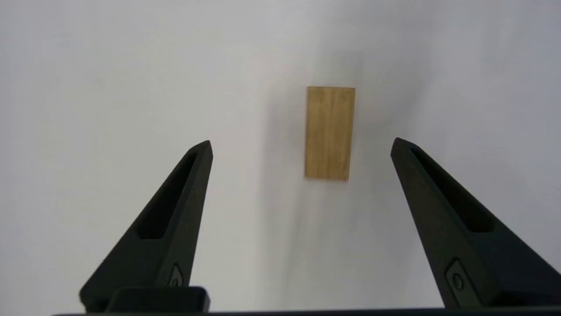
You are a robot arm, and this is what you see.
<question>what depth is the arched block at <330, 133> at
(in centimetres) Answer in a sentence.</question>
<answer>The arched block at <330, 133> is at a depth of 17.5 centimeters.</answer>
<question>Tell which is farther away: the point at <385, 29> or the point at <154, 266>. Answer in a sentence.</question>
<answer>Between the point at <385, 29> and the point at <154, 266>, the greater distance from the camera belongs to the point at <385, 29>.</answer>
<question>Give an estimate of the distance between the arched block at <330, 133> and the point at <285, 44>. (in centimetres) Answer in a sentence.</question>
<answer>The distance separating the arched block at <330, 133> and the point at <285, 44> is roughly 7.3 centimeters.</answer>
